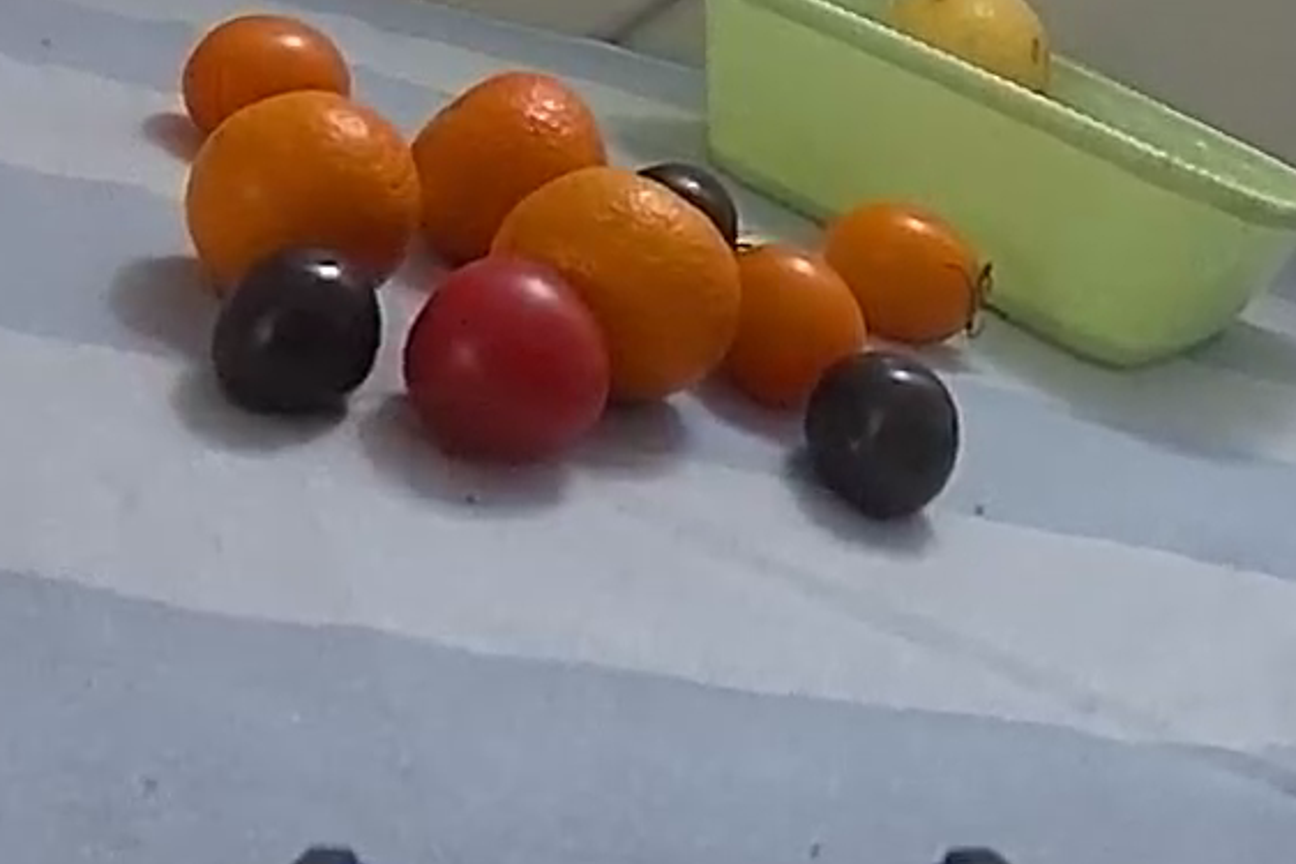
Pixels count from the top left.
[INFO] width across the red tomato: 3.1 cm
[INFO] which nearer the green tray vs the red tomato: the red tomato
[INFO] depth reading for the small orange fruit located at 637,254: 27.6 cm
